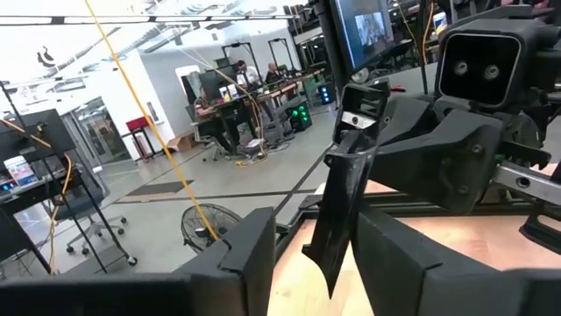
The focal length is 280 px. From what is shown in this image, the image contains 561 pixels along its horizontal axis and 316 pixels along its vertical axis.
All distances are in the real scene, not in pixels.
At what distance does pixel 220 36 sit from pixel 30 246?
4780 millimetres

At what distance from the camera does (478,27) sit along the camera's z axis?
7.05 inches

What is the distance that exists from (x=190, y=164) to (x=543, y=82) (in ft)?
19.963

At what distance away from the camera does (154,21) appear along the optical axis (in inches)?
202.17

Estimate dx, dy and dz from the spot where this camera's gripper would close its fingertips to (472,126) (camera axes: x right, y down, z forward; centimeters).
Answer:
(9.6, -3.8, 4.7)

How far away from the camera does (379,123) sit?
0.229 meters

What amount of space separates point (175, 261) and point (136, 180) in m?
3.765

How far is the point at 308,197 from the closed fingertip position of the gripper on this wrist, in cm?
63.1

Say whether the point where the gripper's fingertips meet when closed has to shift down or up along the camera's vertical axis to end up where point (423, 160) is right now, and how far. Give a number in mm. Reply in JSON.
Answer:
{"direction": "up", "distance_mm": 19}

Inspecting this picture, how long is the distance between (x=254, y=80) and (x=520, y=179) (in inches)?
220.34

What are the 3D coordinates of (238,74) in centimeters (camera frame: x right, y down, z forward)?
(-81.8, -161.6, 528.7)

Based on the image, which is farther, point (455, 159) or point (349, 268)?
point (349, 268)

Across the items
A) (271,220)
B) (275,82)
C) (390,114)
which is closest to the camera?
(271,220)

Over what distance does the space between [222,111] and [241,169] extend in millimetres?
1117

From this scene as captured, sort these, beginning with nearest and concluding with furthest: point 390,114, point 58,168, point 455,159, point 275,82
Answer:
point 455,159 < point 390,114 < point 58,168 < point 275,82

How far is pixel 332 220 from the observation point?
110mm

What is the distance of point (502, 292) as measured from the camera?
0.039 metres

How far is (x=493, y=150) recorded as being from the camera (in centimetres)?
15.3

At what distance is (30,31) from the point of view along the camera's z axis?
4.551 meters

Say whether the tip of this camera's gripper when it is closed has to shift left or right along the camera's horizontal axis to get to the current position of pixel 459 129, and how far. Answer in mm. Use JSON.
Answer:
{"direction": "right", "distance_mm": 90}

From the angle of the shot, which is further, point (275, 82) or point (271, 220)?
point (275, 82)

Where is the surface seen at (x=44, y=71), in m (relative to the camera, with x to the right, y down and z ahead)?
(-4.152, -1.555, 4.884)

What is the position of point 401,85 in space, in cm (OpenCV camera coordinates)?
(43.0, -27.4, 102.7)

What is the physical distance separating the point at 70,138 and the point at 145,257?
130.7cm

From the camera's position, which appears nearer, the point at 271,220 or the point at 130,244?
the point at 271,220

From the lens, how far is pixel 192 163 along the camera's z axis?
5.917 m

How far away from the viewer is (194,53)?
5799mm
